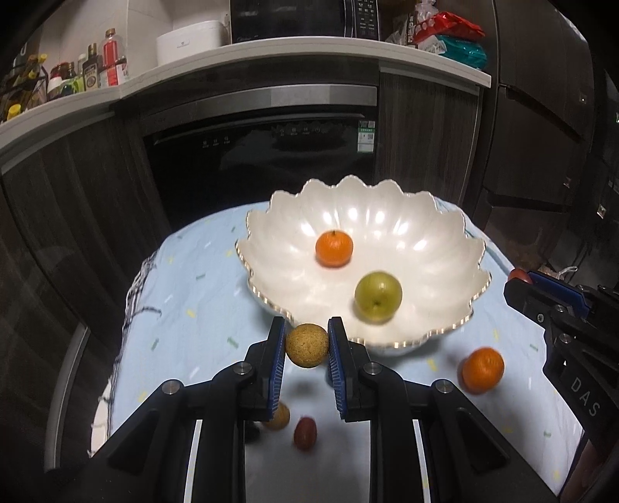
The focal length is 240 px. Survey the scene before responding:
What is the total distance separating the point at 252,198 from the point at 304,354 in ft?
1.82

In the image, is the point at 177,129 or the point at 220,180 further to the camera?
the point at 220,180

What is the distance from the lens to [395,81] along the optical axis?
40.4 centimetres

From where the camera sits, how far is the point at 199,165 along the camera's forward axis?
51.4cm

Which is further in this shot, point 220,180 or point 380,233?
point 220,180

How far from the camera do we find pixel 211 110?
16.73 inches

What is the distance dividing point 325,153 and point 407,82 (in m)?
0.28

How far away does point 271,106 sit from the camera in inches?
17.36

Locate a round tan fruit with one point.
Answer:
[306, 345]

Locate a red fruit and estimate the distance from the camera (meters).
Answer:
(305, 432), 0.147 meters

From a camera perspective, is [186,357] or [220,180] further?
[220,180]

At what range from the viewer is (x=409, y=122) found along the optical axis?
0.48m

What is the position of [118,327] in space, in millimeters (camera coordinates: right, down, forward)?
(-420, 143, 395)

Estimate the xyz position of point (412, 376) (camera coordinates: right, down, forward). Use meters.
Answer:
(0.098, 0.105, 0.186)

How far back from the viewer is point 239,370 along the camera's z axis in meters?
0.07

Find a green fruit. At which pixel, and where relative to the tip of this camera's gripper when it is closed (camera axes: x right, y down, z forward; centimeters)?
(378, 297), offset (6.6, -0.4, 7.8)

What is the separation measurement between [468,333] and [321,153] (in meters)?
0.49

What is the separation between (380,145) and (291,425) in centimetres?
59.4

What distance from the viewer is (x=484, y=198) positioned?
0.54 metres

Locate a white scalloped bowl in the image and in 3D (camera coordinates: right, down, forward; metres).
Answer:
(445, 240), at (0.186, -0.031, 0.277)

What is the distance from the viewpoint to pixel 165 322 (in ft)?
0.78
